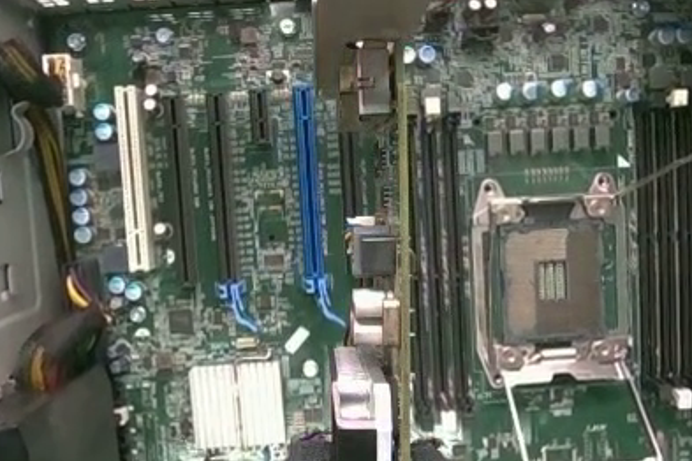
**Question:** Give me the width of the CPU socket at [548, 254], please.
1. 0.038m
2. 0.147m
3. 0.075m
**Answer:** 3. 0.075m

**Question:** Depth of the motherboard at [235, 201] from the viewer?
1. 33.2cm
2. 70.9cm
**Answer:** 1. 33.2cm

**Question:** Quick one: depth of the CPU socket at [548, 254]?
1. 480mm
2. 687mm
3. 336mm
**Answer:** 3. 336mm

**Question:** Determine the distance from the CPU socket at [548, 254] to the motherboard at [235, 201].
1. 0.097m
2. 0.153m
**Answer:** 2. 0.153m

